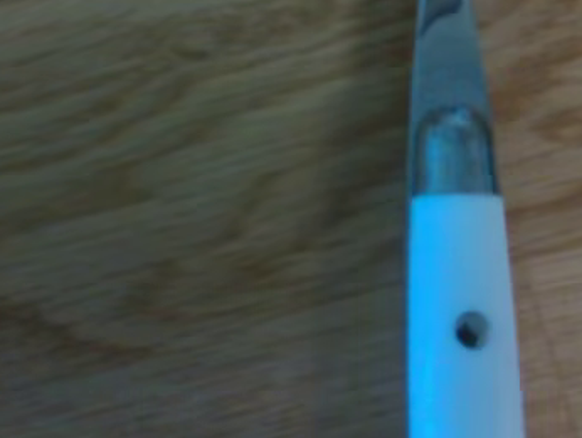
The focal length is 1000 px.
The fork at pixel (x=463, y=300) has a depth from the camera of 15cm.
Relative to the camera, the point at (x=460, y=137) sits at a depth of 15cm.
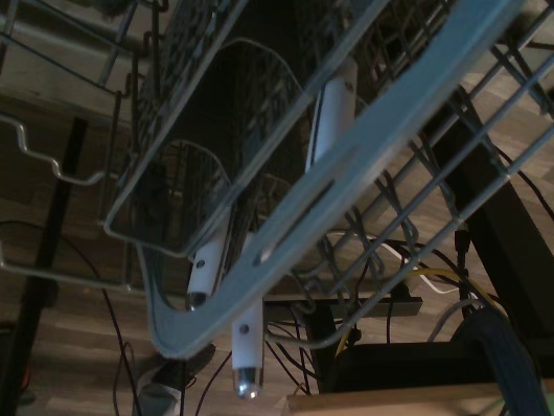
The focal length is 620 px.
The white-handled fork at pixel (x=332, y=112) has a depth from the camera of 25cm.
Relative to the camera, the point at (x=350, y=93) sits at a depth of 25cm.
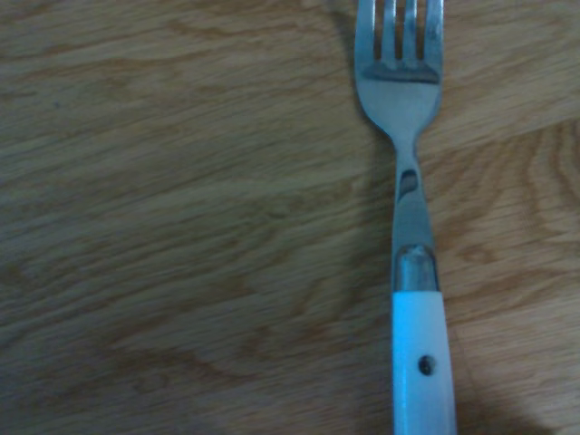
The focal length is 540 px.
The fork at pixel (x=410, y=173) has a depth from the camera of 17cm.
Relative to the camera, the point at (x=362, y=420) sits at a depth of 16cm.
